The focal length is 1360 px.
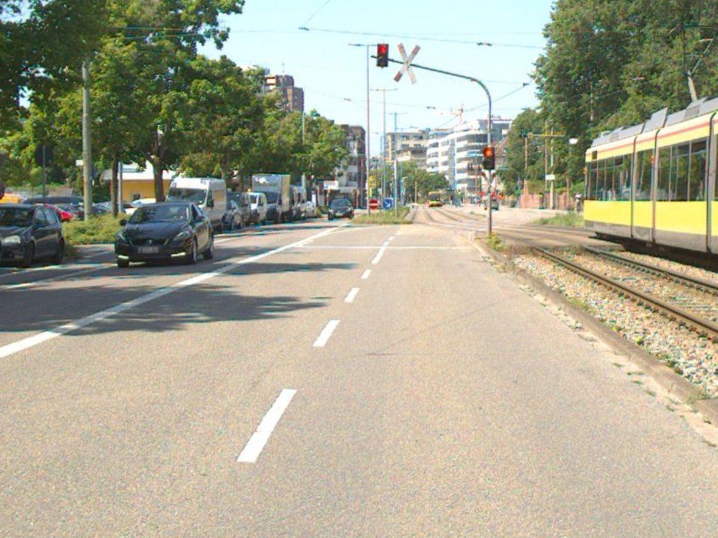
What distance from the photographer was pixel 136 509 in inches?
258

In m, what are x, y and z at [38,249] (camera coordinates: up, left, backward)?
(0.48, 7.97, -34.41)

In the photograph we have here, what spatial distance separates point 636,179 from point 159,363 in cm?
2595

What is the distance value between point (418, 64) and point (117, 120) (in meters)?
15.6

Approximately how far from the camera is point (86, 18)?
36.3 meters

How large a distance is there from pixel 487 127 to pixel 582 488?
38916 mm

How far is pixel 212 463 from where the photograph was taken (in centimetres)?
780

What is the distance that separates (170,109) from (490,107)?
77.7 feet

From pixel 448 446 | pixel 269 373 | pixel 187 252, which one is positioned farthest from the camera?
pixel 187 252

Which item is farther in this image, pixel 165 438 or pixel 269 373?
pixel 269 373

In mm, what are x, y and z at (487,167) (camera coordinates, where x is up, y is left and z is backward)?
(3229, -4310, -45176)

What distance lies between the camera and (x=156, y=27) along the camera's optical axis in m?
58.0

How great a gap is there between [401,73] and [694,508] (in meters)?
39.6

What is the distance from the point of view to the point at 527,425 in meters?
9.04

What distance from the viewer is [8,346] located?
1410 centimetres

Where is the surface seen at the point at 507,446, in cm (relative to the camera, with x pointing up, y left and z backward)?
(-102, -90, -824)

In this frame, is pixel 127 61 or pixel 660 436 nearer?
pixel 660 436

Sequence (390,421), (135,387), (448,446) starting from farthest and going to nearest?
(135,387), (390,421), (448,446)

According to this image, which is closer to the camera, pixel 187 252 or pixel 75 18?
pixel 187 252

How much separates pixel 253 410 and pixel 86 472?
2.24 metres

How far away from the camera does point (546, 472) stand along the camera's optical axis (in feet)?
24.8

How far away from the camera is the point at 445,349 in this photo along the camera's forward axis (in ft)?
44.8

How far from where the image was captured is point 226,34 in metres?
67.2
